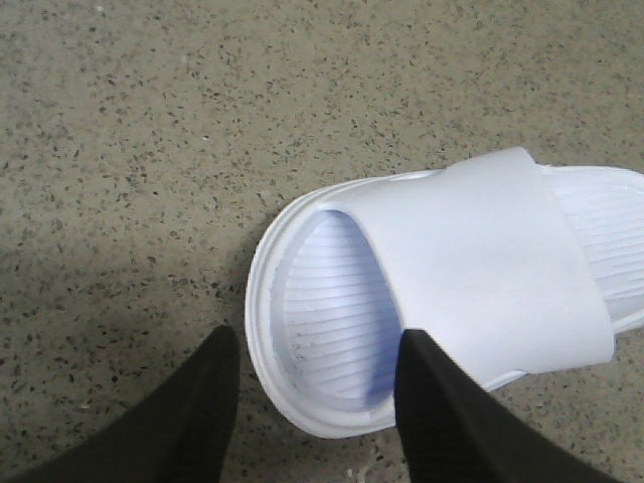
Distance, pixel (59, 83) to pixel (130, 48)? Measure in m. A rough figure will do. 0.04 m.
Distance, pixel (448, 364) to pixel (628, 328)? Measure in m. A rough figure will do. 0.14 m.
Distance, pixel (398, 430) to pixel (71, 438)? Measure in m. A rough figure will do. 0.12 m.
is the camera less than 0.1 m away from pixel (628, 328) No.
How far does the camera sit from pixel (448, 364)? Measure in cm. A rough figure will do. 10 cm.
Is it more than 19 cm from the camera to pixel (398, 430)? No.
